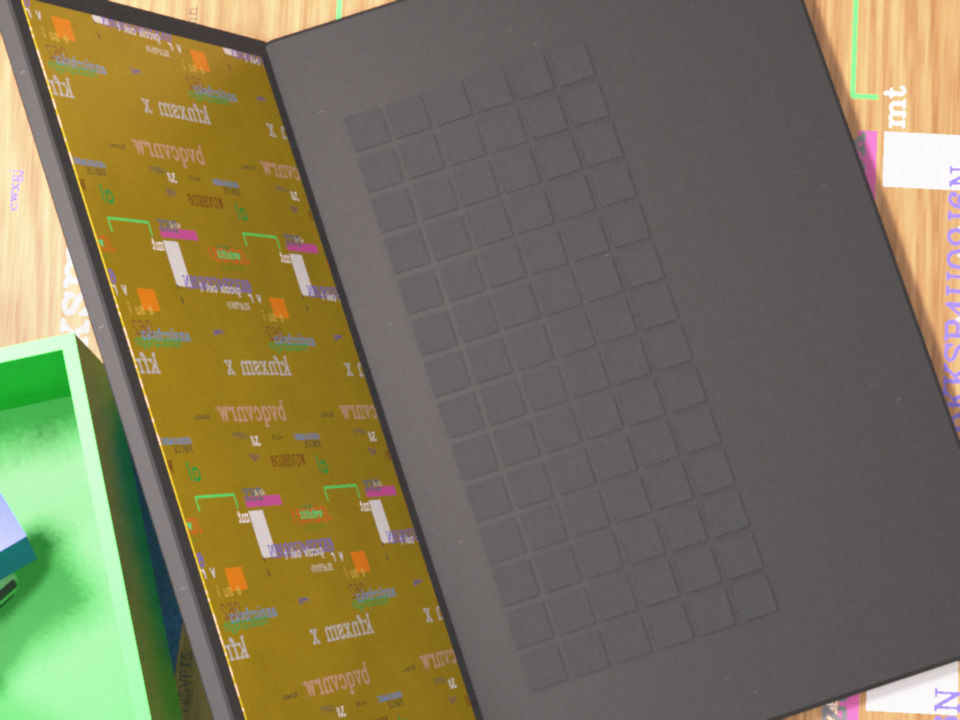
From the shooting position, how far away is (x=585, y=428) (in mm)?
1190

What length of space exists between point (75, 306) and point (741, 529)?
0.307m

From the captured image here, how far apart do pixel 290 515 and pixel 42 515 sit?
167 millimetres

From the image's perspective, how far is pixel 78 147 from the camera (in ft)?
3.352

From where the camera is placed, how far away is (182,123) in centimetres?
111.0

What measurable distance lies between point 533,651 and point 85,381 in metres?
0.230

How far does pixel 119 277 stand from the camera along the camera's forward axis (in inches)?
39.96

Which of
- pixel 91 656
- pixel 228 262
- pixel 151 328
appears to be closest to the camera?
pixel 151 328

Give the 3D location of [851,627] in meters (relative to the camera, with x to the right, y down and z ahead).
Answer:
(0.159, 0.115, 1.178)

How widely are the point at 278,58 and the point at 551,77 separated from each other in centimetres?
12.1

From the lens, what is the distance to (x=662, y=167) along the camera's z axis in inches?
47.53

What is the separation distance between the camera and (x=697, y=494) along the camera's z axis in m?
1.187

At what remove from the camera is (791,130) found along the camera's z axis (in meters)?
1.210

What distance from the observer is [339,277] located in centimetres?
119.9

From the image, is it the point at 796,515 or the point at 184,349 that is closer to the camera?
the point at 184,349

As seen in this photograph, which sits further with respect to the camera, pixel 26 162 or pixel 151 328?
pixel 26 162

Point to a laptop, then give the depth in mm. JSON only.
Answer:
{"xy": [505, 356], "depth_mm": 1194}

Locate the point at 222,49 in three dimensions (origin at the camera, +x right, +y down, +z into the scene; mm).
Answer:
(-110, -132, 1171)
